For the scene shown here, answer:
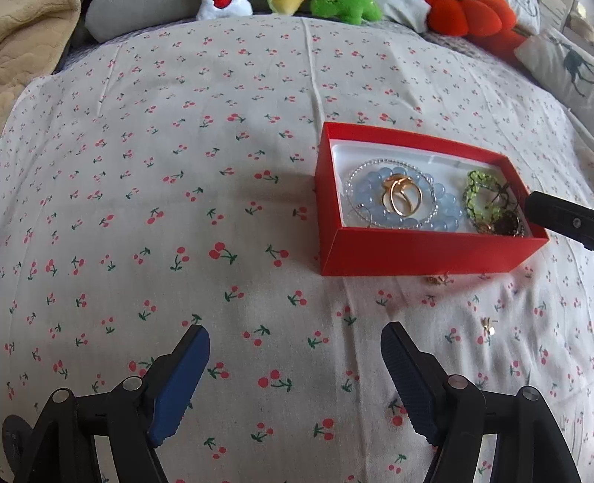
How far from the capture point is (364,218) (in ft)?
0.527

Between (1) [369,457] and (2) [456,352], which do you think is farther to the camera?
(2) [456,352]

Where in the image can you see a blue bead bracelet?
[442,223]

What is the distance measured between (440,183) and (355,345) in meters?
0.130

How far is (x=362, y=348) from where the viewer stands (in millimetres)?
158

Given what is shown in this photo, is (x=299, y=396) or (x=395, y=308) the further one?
(x=395, y=308)

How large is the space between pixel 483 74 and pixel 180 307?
2.041 ft

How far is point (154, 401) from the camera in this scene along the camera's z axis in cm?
6.3

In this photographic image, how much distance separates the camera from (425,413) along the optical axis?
6.6cm

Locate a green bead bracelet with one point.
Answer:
[479, 193]

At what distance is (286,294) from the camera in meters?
0.170

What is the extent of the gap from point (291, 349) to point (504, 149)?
0.375 metres

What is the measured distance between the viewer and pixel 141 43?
29.0 cm

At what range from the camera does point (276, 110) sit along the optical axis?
25.9cm

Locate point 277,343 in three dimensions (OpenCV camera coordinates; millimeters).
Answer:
(-12, 55, 154)

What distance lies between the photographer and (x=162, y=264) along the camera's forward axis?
169 millimetres

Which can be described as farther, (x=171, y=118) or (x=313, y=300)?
(x=171, y=118)

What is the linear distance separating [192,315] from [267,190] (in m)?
0.110

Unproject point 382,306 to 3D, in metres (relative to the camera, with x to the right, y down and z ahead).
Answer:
(0.056, 0.038, 0.174)

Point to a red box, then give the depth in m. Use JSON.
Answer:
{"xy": [408, 256], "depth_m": 0.162}
